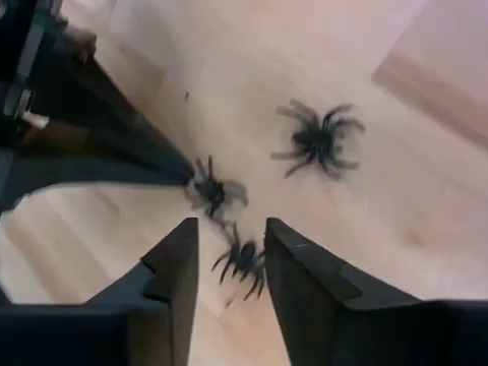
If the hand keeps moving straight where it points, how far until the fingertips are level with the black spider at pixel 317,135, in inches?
1.1
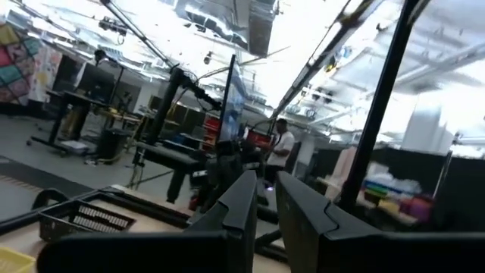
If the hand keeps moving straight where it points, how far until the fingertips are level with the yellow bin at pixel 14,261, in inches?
6.3
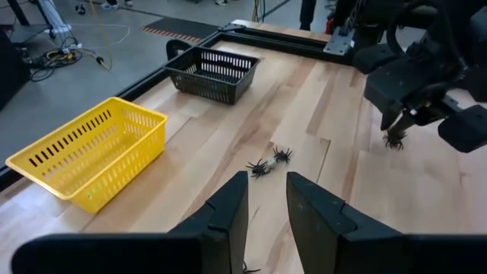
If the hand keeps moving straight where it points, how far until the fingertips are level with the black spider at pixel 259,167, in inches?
8.3
